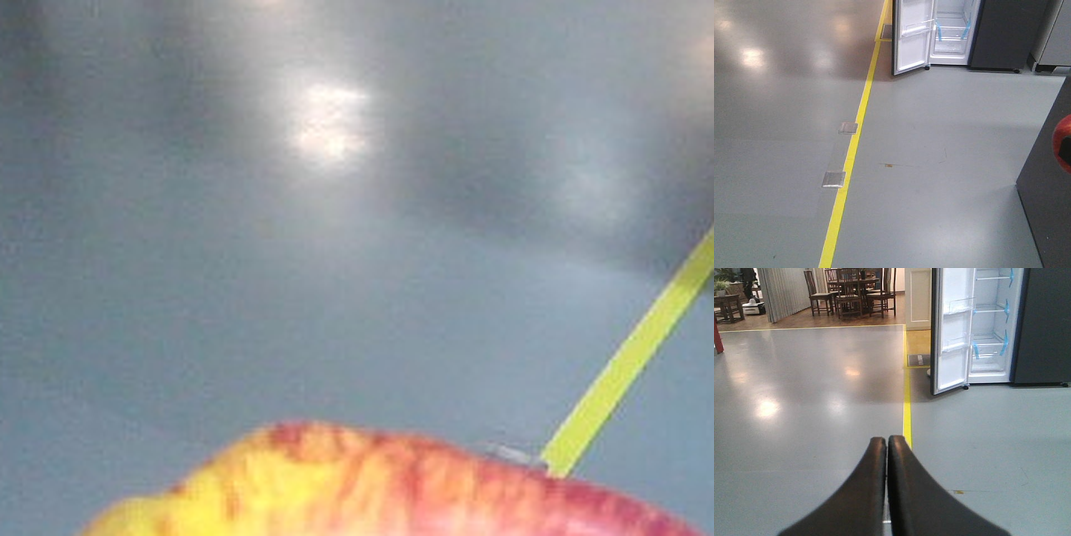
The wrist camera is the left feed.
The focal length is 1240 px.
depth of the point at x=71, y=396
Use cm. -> 203.2 centimeters
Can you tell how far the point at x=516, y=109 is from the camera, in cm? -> 294.5 centimeters
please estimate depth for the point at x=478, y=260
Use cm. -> 235.4 centimeters
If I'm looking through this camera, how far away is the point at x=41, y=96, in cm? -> 310.6 centimeters
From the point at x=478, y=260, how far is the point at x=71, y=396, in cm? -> 79.7 centimeters
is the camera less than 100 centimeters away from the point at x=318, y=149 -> no
